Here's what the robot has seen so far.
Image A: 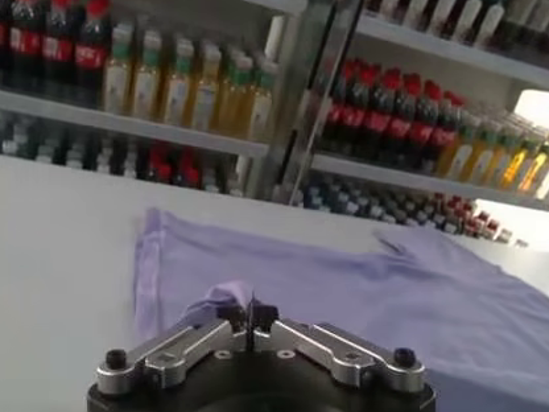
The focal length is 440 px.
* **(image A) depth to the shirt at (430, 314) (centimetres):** 48
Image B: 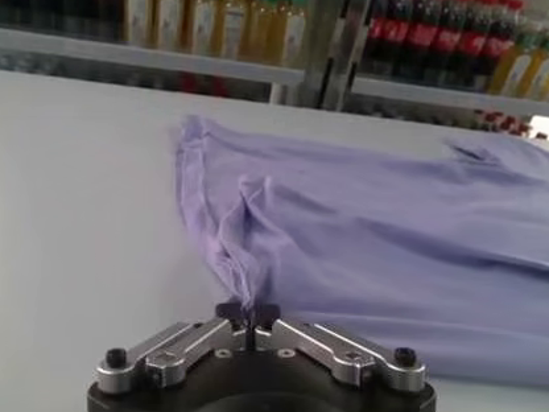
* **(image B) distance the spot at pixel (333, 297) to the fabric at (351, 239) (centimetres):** 6
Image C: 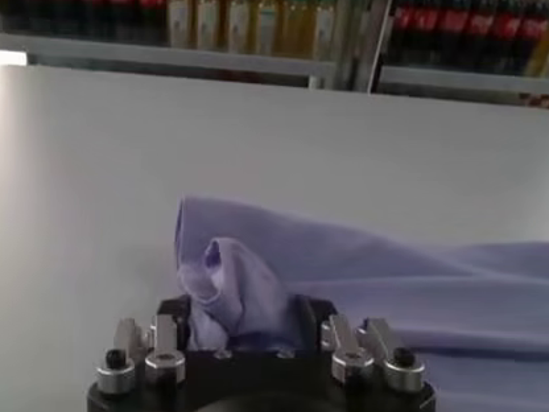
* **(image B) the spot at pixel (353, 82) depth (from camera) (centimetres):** 111
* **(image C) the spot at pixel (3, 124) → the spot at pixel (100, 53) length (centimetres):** 74
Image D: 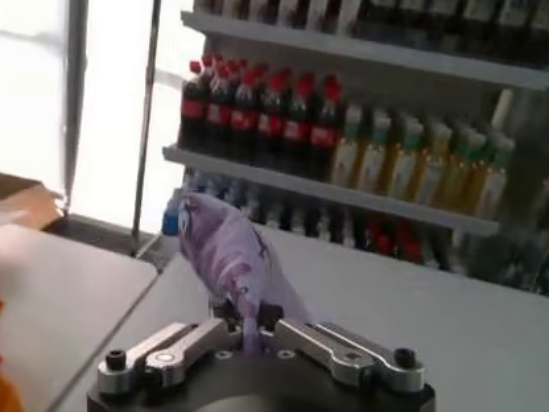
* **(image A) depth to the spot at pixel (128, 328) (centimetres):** 32
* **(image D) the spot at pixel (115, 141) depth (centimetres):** 191
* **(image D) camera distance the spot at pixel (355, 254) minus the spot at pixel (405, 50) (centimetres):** -42
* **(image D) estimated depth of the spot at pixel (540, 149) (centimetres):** 107
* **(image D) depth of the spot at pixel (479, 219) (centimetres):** 115
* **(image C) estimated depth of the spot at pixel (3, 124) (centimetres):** 40
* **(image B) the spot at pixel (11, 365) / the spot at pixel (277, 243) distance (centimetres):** 16
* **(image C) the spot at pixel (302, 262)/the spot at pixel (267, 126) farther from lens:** spot at pixel (267, 126)
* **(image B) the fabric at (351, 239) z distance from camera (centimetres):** 32
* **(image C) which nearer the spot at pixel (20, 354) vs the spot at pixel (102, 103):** spot at pixel (20, 354)
